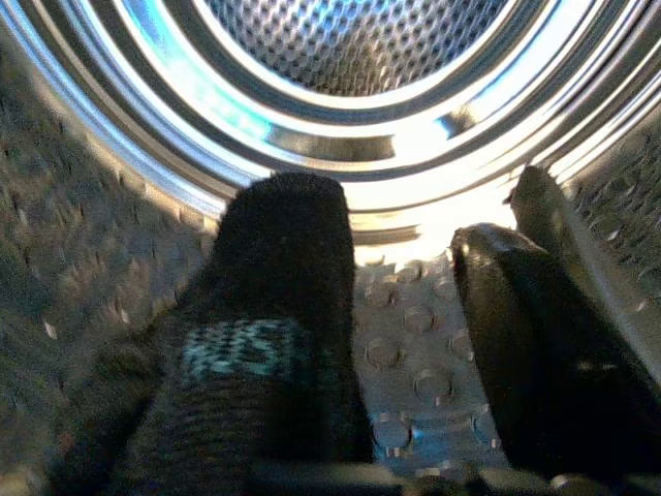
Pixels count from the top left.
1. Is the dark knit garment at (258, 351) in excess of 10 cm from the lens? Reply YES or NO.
NO
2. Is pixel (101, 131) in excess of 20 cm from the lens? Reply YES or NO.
YES
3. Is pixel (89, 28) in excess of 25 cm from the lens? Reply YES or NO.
YES
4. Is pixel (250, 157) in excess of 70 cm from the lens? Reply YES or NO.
NO
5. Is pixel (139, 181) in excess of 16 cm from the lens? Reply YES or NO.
YES
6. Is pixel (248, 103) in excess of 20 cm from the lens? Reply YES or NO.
YES
